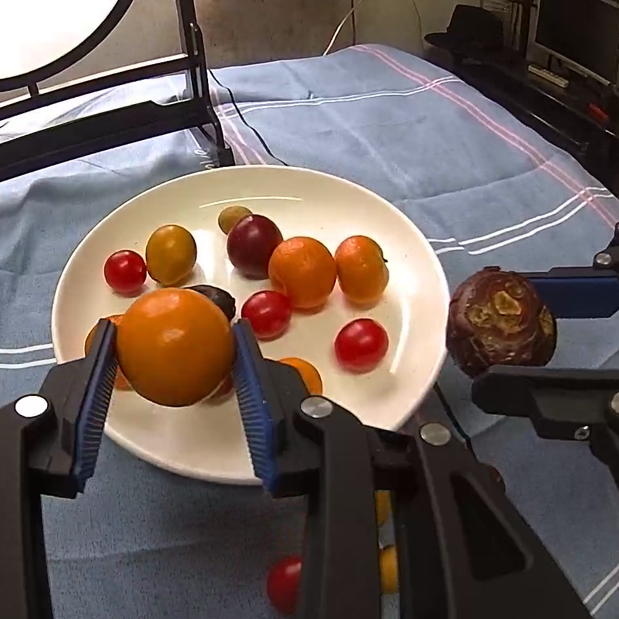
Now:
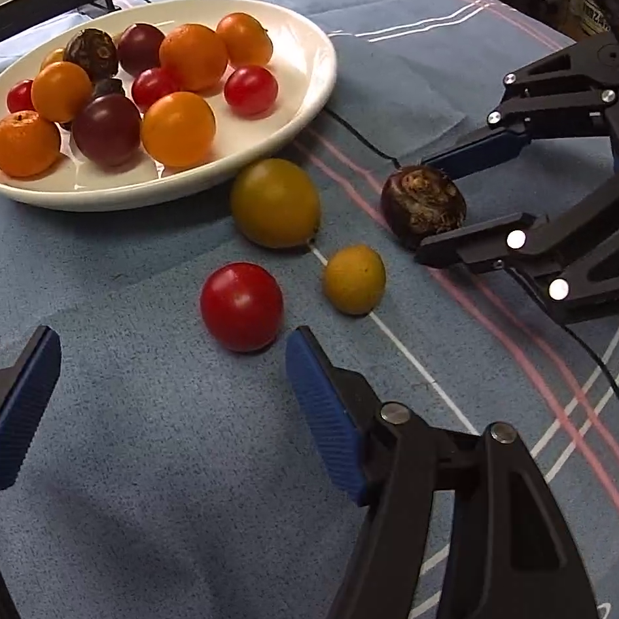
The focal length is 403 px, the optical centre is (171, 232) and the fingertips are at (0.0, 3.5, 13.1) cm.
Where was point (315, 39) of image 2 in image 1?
[429, 267]
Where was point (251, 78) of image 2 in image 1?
[366, 338]
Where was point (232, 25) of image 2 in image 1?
[353, 255]
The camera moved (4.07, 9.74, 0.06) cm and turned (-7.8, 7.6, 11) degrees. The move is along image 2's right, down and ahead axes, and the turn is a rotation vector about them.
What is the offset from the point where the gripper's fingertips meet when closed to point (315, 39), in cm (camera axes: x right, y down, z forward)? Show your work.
In image 1: (429, 267)
Lens distortion: too large to triangulate
Depth: about 23.3 cm
Right of the camera: about 9.5 cm
Down from the camera: about -12.7 cm
Offset = (right, down, depth) - fingertips = (9.5, -12.7, 23.3) - (0.0, 3.5, 13.1) = (9.5, -16.2, 10.2) cm
Between the fingers? no
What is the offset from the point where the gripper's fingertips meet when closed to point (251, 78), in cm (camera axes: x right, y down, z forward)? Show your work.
In image 1: (366, 338)
Lens distortion: too large to triangulate
Depth: about 21.2 cm
Right of the camera: about 4.5 cm
Down from the camera: about -8.6 cm
Offset = (right, down, depth) - fingertips = (4.5, -8.6, 21.2) - (0.0, 3.5, 13.1) = (4.5, -12.1, 8.1) cm
Between the fingers? no
